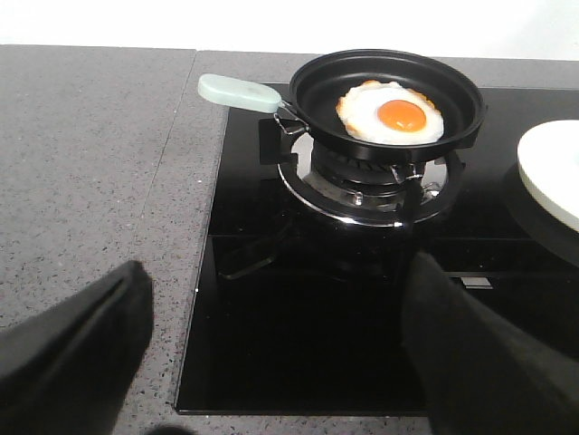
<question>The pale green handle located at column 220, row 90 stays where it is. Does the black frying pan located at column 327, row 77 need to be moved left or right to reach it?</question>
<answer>Left</answer>
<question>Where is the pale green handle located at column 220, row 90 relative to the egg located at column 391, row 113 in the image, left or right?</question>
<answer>Left</answer>
